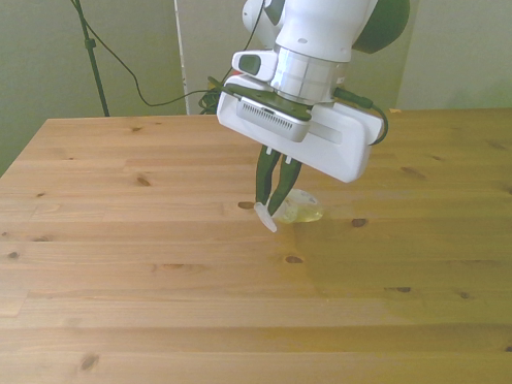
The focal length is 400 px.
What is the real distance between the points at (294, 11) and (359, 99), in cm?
11.7
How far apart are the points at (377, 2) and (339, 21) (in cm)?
11.1
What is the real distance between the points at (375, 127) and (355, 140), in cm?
2.5
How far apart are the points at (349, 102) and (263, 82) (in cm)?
9.8
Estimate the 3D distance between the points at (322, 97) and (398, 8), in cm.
15.6
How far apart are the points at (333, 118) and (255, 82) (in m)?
0.103
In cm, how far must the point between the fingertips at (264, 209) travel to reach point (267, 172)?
5.8
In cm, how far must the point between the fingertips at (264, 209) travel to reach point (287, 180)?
6.4
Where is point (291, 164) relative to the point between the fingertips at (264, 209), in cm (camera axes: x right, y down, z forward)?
2.8, -6.3, -5.1
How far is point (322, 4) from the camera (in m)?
0.402
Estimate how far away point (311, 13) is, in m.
0.410
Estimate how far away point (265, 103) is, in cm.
49.5
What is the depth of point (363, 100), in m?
0.437
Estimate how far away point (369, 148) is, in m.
0.446
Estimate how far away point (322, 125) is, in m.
0.457
